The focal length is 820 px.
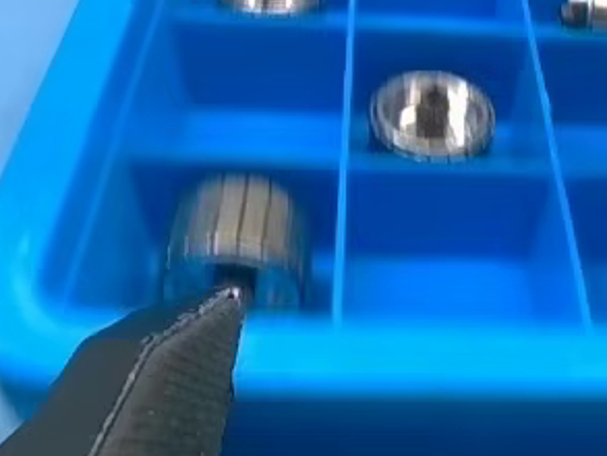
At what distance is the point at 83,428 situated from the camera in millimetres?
70

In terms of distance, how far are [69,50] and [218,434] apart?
0.12m

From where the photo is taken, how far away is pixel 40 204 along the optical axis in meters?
0.16

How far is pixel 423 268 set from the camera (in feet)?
0.65

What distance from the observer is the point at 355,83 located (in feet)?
0.75

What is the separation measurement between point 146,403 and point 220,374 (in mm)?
21

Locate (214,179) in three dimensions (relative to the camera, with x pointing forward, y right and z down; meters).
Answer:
(0.184, -0.019, -0.011)

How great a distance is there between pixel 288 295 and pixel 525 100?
91mm

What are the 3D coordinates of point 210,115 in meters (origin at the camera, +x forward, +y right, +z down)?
(0.239, -0.026, -0.032)

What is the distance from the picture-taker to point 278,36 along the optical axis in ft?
0.74

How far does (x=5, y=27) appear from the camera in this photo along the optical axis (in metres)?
0.29

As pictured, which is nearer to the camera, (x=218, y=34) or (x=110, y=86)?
(x=110, y=86)

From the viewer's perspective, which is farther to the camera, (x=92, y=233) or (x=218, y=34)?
(x=218, y=34)

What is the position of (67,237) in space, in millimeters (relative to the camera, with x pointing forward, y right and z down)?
(160, -43, 2)

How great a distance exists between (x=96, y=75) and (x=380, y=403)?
99 millimetres

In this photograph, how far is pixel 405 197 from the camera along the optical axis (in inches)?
7.48

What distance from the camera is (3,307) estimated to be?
14.3cm

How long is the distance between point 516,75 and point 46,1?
16.8 cm

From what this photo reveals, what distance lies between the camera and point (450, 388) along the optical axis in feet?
0.42

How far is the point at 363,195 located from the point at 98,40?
70 millimetres
